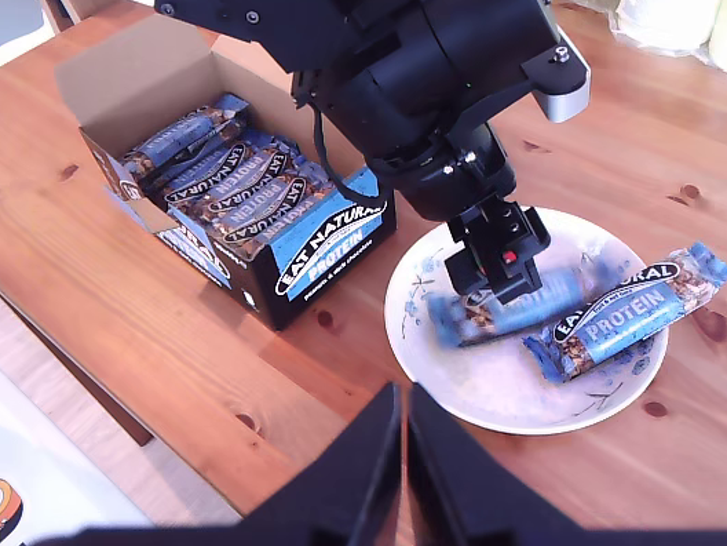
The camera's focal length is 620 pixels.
[INFO] camera depth of the spot at pixel (384, 17): 254 millimetres
[INFO] the spot at pixel (274, 404) z-depth: 449 millimetres
[INFO] range to the spot at pixel (645, 348): 412 millimetres
[INFO] the spot at pixel (307, 306) distance to camera: 494 millimetres
[INFO] direct distance the spot at pixel (26, 182)–the spot at pixel (117, 264): 170 millimetres
[INFO] front-most of the spot at pixel (26, 182), the spot at pixel (598, 377): The spot at pixel (598, 377)
[INFO] camera depth of the spot at pixel (117, 264): 556 millimetres
